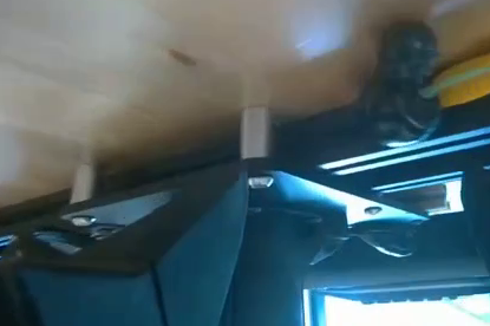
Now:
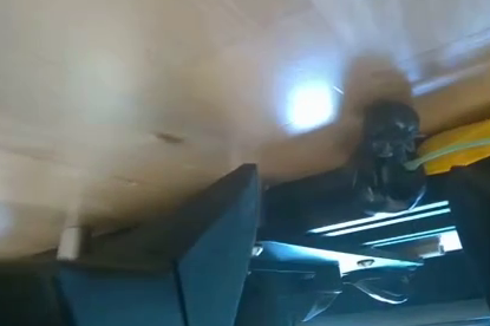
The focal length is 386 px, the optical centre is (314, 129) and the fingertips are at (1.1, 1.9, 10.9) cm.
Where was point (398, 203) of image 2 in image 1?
[412, 132]
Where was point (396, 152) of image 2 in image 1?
[411, 75]
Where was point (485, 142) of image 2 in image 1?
out of view
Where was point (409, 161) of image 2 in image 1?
[425, 87]
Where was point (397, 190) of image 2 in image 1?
[411, 119]
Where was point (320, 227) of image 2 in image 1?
[331, 161]
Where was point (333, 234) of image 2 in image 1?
[343, 172]
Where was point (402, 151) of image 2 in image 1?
[418, 74]
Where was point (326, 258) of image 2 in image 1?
[334, 201]
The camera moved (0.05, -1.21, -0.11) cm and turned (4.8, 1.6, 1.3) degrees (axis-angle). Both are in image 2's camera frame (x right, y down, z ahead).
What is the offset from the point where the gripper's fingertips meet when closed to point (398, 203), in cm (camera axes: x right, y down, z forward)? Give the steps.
Match in image 1: (412, 132)
Lens distortion: small
With the camera's turn undone = (412, 132) rotated by (-4.8, -1.6, -1.3) degrees = (401, 162)
Parallax in y = 162 − 203 = -41 px
Pixels from centre = 162 − 129 = 33 px
Depth = (focal length × move down − pixels from centre × move ahead) / parallax = (386 × (-1.21) − 33 × (-0.11)) / (-41) = (-467.06 − (-3.63)) / (-41) = -463.43 / (-41) = 11.3 cm
Right of the camera = (x − centre x) × depth / focal length = (398 − 314) × 11.3 / 386 = 2.5 cm
Down from the camera = (y − centre y) × depth / focal length = (203 − 129) × 11.3 / 386 = 2.2 cm
From the fingertips = (right, down, depth) − fingertips = (2.5, 2.2, 11.3) − (1.1, 1.9, 10.9) = (1.4, 0.3, 0.4) cm
Between the fingers? yes
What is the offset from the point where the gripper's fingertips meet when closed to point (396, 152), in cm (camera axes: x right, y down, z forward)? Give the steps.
Match in image 1: (411, 75)
Lens distortion: small
With the camera's turn undone = (411, 75) rotated by (-4.8, -1.6, -1.3) degrees = (398, 106)
Parallax in y = 106 − 152 = -46 px
Pixels from centre = 106 − 129 = -23 px
Depth = (focal length × move down − pixels from centre × move ahead) / parallax = (386 × (-1.21) − (-23) × (-0.11)) / (-46) = (-467.06 − 2.53) / (-46) = -469.59 / (-46) = 10.2 cm
Right of the camera = (x − centre x) × depth / focal length = (396 − 314) × 10.2 / 386 = 2.2 cm
Down from the camera = (y − centre y) × depth / focal length = (152 − 129) × 10.2 / 386 = 0.6 cm
From the fingertips = (right, down, depth) − fingertips = (2.2, 0.6, 10.2) − (1.1, 1.9, 10.9) = (1.1, -1.3, -0.7) cm
Between the fingers? maybe
